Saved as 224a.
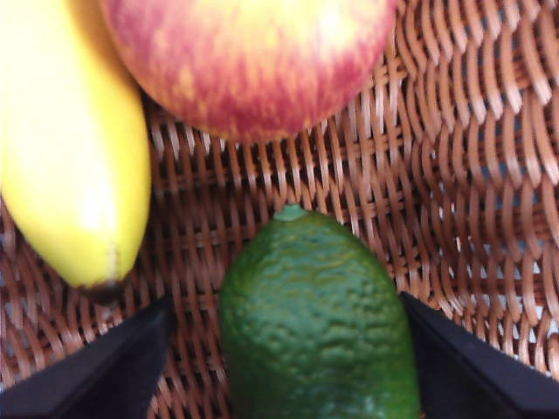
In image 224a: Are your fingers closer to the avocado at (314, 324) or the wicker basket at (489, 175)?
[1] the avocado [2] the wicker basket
[1]
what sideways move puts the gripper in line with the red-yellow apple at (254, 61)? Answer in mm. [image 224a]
Left: 7 millimetres
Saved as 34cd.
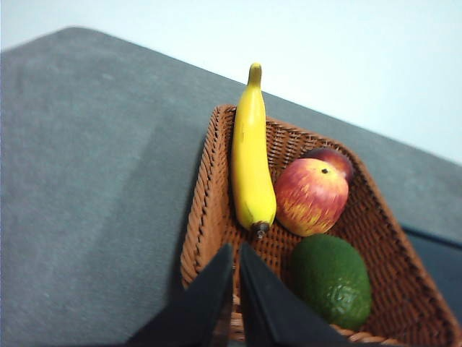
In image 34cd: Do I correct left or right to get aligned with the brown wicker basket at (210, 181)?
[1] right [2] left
[2]
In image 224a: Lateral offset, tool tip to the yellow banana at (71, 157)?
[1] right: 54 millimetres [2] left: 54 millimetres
[2]
